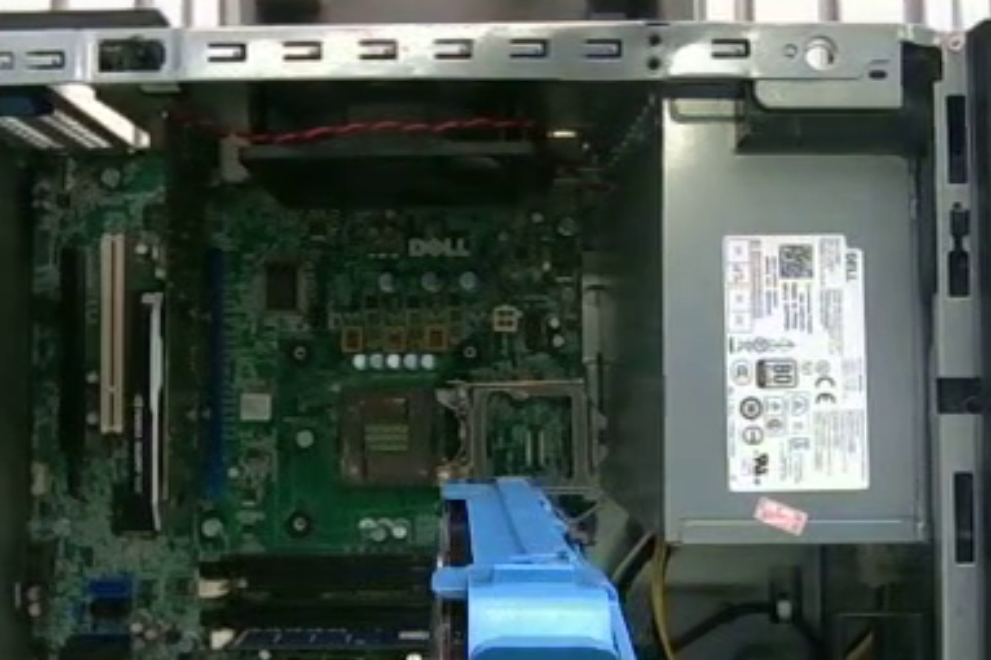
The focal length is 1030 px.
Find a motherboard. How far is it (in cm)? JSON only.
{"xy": [265, 392], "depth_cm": 45.3}
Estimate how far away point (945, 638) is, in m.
0.299
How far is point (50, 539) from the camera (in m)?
0.449
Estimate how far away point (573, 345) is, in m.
0.451
